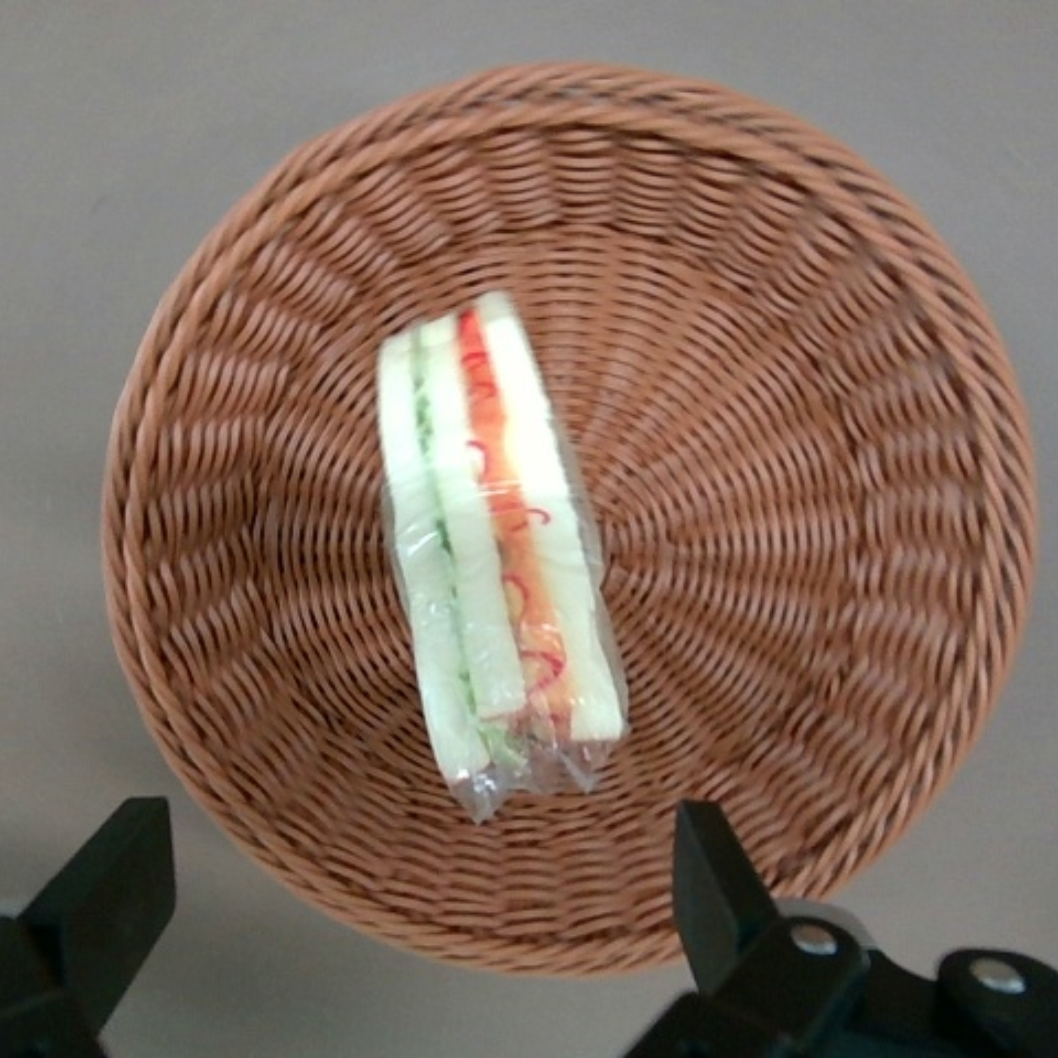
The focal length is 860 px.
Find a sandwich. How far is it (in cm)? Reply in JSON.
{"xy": [492, 543], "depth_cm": 22.1}
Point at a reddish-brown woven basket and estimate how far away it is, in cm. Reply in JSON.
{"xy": [818, 419], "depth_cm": 30.0}
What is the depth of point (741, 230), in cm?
26.9
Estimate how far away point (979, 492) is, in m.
0.265
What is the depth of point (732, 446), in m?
0.300
